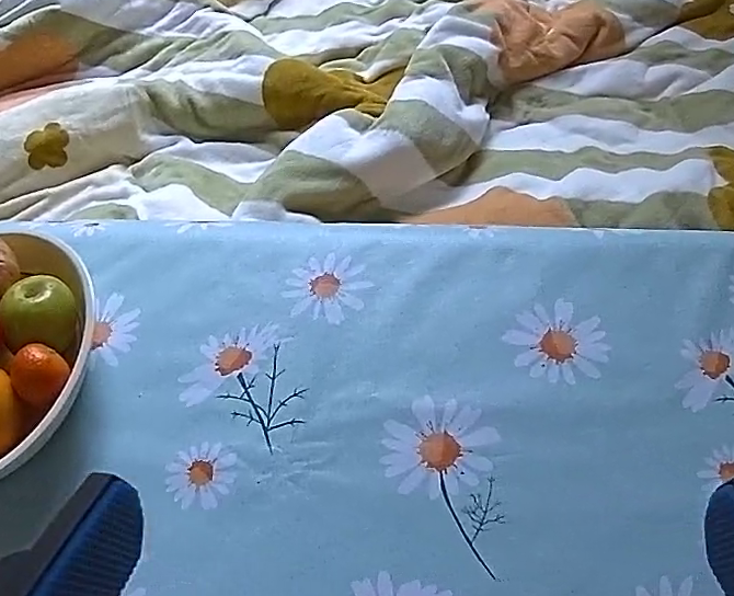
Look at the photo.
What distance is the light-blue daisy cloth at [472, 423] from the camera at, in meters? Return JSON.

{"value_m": 0.354}

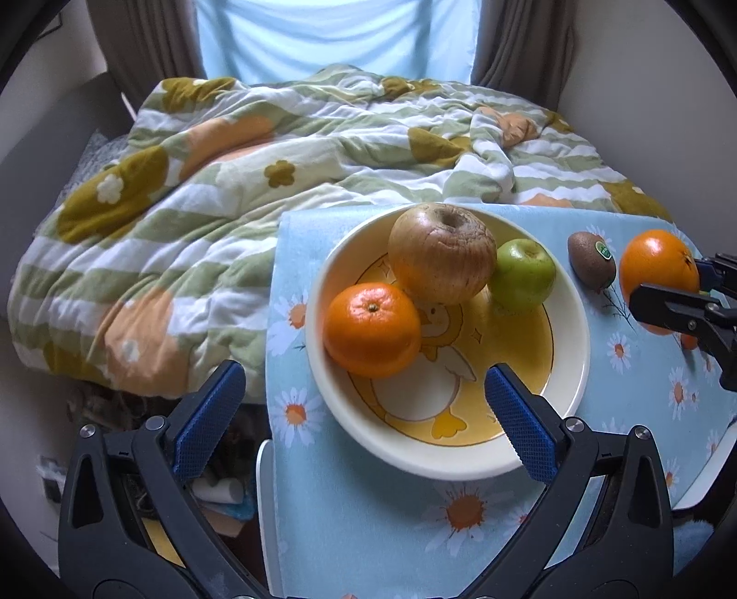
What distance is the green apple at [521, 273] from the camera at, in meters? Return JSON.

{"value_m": 0.166}

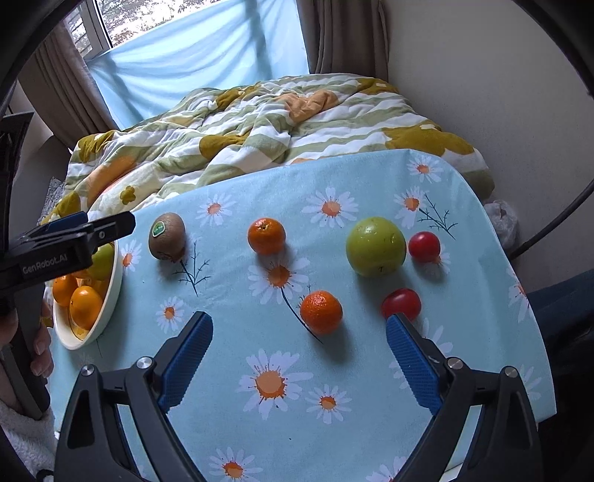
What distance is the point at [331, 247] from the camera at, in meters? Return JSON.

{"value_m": 0.228}

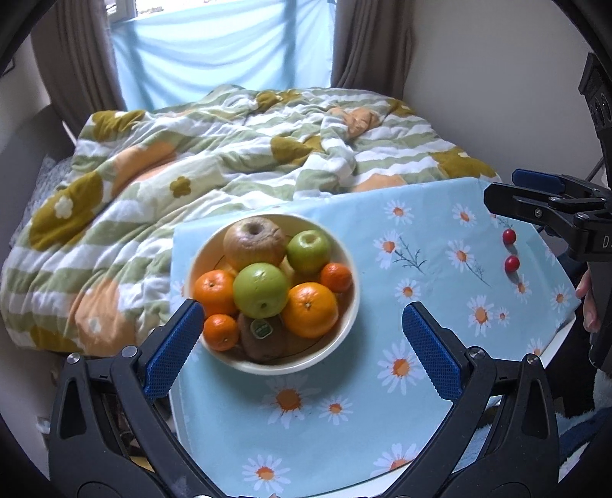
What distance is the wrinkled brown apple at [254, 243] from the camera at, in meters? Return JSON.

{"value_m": 0.238}

